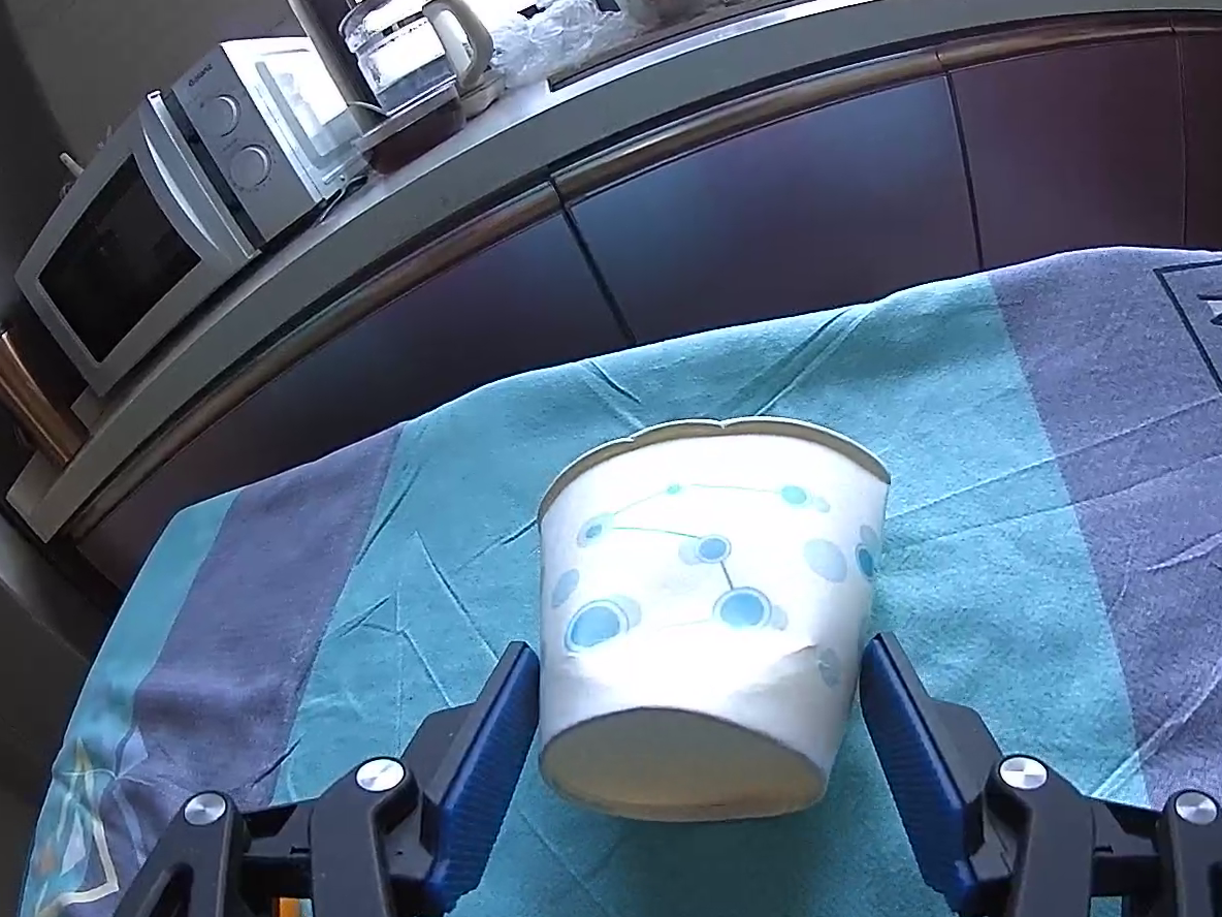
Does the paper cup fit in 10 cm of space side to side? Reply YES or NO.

YES.

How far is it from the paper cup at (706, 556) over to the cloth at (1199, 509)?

It comes to 12.6 cm.

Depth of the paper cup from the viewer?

The depth is 11.4 cm.

